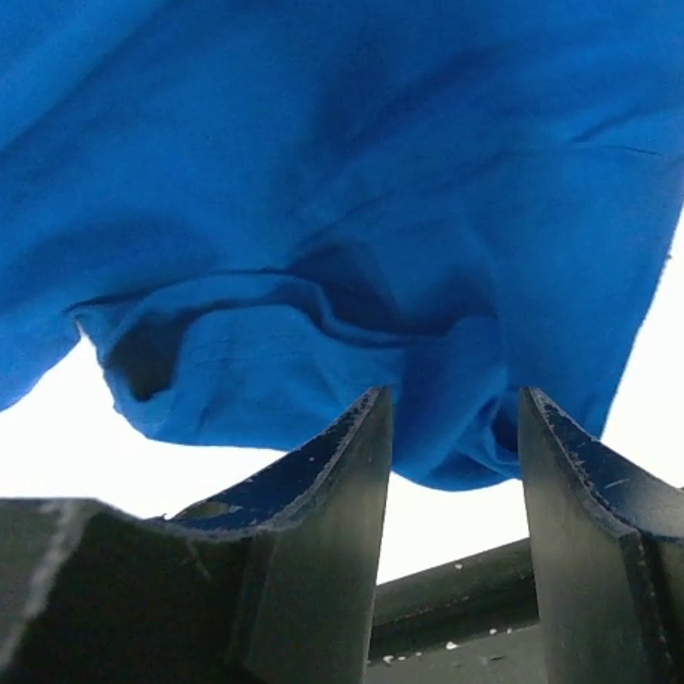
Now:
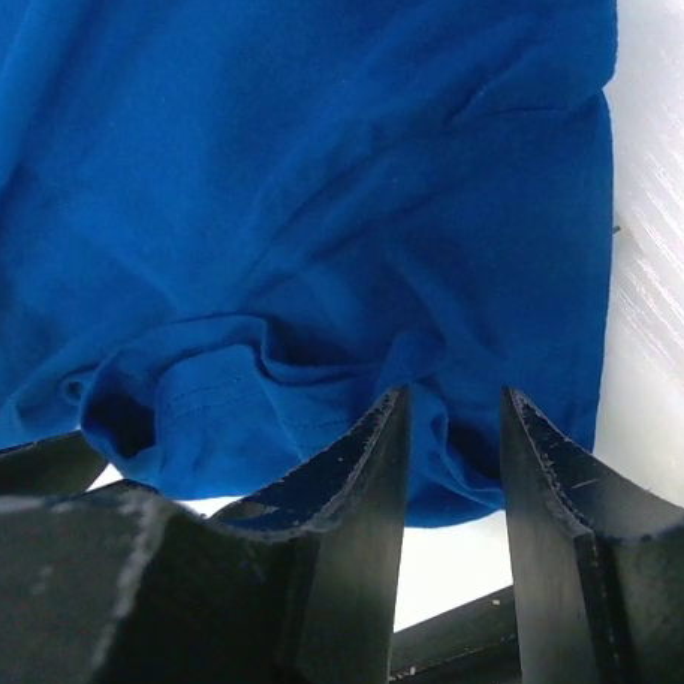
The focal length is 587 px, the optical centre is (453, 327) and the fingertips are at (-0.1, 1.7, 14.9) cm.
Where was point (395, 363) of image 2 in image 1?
[454, 342]
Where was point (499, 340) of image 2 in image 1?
[553, 332]
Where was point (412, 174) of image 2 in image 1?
[504, 184]
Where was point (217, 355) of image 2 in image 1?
[255, 311]
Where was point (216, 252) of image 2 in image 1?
[275, 217]
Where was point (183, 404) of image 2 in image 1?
[204, 353]
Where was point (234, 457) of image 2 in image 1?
[251, 411]
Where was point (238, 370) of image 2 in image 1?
[276, 328]
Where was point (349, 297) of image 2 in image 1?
[415, 275]
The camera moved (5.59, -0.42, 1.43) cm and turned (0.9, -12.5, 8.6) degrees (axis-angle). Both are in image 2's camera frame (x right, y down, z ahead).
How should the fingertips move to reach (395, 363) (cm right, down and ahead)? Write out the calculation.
Match in image 1: (454, 342)
Lens distortion: small
Without the rotation = (454, 342) rotated by (-0.9, 12.5, -8.6) degrees = (587, 342)
Disparity in x = 587 − 395 = 192 px
Pixels from centre = 587 − 453 = 134 px
Depth = (focal length × move right − pixels from centre × move ahead) / disparity = (587 × 5.59 − 134 × 1.43) / 192 = (3281.33 − 191.62) / 192 = 3089.71 / 192 = 16.1 cm
Right of the camera = (x − centre x) × depth / focal length = (395 − 453) × 16.1 / 587 = -1.6 cm
Down from the camera = (y − centre y) × depth / focal length = (363 − 327) × 16.1 / 587 = 1.0 cm
From the fingertips = (right, down, depth) − fingertips = (-1.6, 1.0, 16.1) − (-0.1, 1.7, 14.9) = (-1.5, -0.7, 1.2) cm
Between the fingers? maybe
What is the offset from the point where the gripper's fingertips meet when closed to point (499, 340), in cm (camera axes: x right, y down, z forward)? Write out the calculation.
Match in image 1: (553, 332)
Lens distortion: small
Without the rotation = (553, 332) rotated by (-0.9, 12.5, -8.6) degrees = (692, 316)
Disparity in x = 692 − 499 = 193 px
Pixels from centre = 692 − 453 = 239 px
Depth = (focal length × move right − pixels from centre × move ahead) / disparity = (587 × 5.59 − 239 × 1.43) / 193 = (3281.33 − 341.77) / 193 = 2939.56 / 193 = 15.2 cm
Right of the camera = (x − centre x) × depth / focal length = (499 − 453) × 15.2 / 587 = 1.2 cm
Down from the camera = (y − centre y) × depth / focal length = (340 − 327) × 15.2 / 587 = 0.3 cm
From the fingertips = (right, down, depth) − fingertips = (1.2, 0.3, 15.2) − (-0.1, 1.7, 14.9) = (1.3, -1.4, 0.3) cm
Between the fingers? maybe
